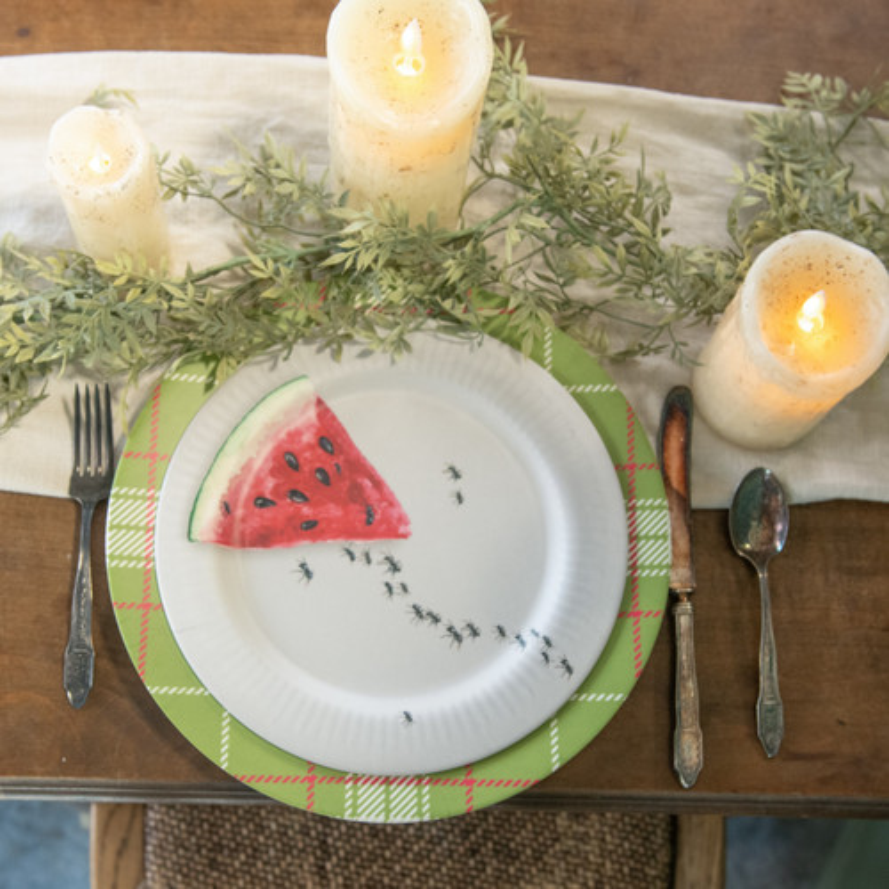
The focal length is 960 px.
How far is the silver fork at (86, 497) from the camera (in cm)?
74.0
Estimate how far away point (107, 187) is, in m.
0.682
